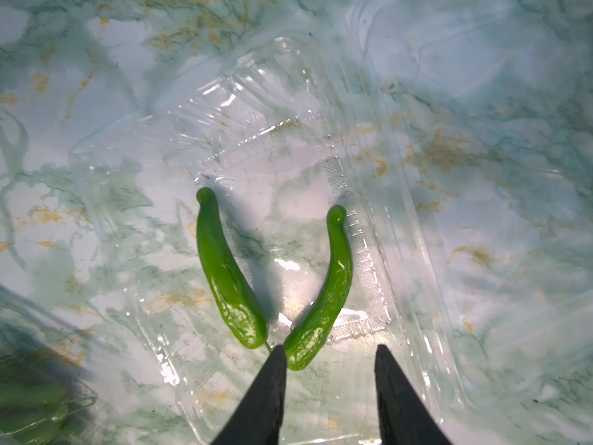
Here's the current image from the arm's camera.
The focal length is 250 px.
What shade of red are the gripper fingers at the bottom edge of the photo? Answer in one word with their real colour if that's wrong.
Black

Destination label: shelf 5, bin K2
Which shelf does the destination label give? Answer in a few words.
Shelf 5

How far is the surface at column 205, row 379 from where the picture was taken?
20.4 centimetres.

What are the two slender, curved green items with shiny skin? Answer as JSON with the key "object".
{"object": "green peppers"}

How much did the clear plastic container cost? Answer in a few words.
Can't tell from the photo.

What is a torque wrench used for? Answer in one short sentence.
It tightens a bolt or nut to a set torque.

